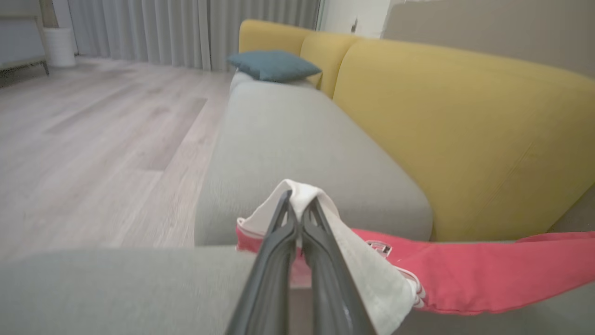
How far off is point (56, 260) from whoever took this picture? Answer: About 27.4 centimeters.
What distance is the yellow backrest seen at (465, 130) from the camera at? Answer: 53.5 centimeters.
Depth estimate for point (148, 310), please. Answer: Estimated at 23.1 centimeters.
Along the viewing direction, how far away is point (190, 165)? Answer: Close to 112.5 centimeters.
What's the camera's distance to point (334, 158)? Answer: Point (334, 158) sits about 60.7 centimeters away.
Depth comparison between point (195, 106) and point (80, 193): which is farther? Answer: I think point (195, 106).
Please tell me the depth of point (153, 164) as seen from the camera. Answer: Looks like 107.7 centimeters.
